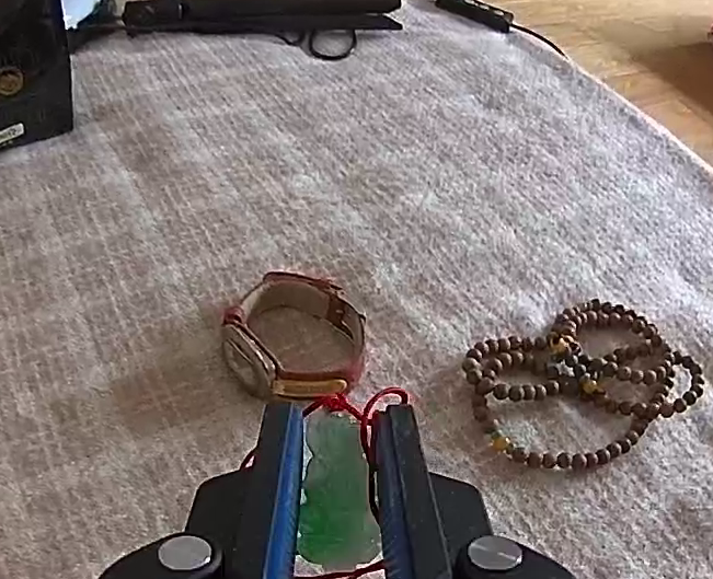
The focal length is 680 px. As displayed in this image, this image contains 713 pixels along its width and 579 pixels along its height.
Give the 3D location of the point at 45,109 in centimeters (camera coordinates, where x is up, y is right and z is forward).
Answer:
(10.2, -17.8, 34.9)

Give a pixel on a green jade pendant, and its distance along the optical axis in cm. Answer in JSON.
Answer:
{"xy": [334, 493], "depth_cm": 11.9}

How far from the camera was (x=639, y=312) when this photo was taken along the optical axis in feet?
1.092

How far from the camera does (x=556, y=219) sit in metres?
0.372

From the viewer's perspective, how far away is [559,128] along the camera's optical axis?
17.23 inches

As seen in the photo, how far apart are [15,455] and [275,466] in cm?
17.8

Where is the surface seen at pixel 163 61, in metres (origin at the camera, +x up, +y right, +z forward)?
(0.156, -0.132, 0.433)

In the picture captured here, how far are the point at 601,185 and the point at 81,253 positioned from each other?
0.306 meters

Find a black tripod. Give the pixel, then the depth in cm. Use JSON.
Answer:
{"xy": [266, 11], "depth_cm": 47.3}

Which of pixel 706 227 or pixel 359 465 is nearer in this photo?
pixel 359 465

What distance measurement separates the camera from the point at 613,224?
0.377m

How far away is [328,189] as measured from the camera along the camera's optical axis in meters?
0.365

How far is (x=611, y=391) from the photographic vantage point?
0.971 feet

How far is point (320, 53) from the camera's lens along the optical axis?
18.65 inches

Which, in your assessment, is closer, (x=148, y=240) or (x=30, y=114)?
(x=148, y=240)

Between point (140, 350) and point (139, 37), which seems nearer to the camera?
point (140, 350)

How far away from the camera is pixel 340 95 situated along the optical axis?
434 millimetres

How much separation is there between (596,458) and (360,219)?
0.168 metres

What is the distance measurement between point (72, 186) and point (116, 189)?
25 mm
